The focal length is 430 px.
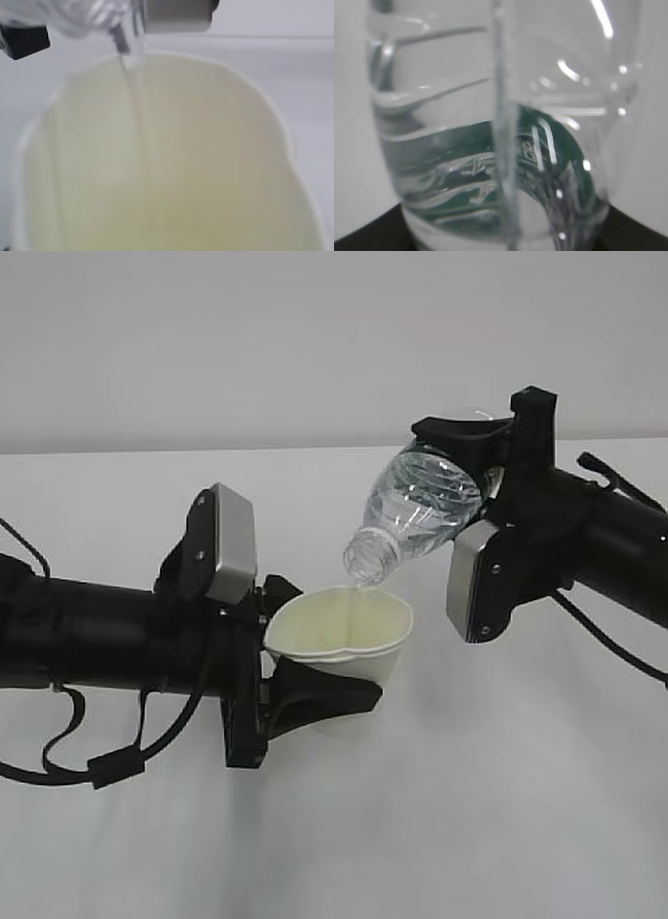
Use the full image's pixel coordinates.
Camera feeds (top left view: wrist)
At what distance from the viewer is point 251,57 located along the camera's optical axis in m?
0.39

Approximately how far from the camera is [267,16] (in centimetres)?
45.4

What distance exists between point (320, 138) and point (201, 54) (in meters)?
0.14

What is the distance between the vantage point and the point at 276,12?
1.507 ft

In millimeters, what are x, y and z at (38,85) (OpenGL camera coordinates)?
(-107, 33, -354)

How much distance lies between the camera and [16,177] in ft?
0.90

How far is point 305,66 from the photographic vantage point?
0.38 m

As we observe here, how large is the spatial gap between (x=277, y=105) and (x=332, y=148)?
0.05m

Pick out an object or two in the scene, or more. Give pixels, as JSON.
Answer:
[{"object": "cup", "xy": [231, 192]}]

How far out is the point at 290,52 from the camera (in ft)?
1.30

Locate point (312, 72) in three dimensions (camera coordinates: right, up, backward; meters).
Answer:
(0.121, 0.044, -0.369)

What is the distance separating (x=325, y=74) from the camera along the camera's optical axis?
367mm

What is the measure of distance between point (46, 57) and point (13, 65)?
0.03m

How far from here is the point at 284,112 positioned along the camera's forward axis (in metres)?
0.33

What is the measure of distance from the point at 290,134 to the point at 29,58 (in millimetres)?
238
